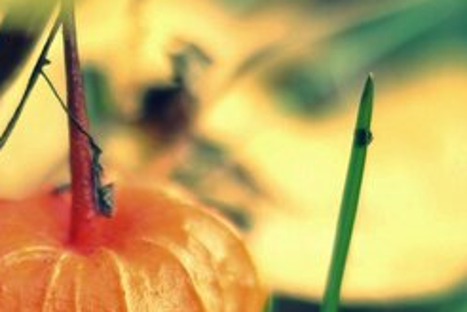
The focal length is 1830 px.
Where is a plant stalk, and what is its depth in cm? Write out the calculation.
Position in the image: (80, 141)
Edge pixels: (67, 2), (88, 244)
Apparent size = sqrt((88 - 67)^2 + (244 - 2)^2) = 243 px
True size: about 3.0 cm
Distance from the camera = focal length * true size / apparent size = 1830 * 3.0 / 243 = 22.6 cm
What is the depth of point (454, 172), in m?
0.361
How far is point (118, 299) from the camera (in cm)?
22.0
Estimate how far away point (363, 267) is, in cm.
33.7
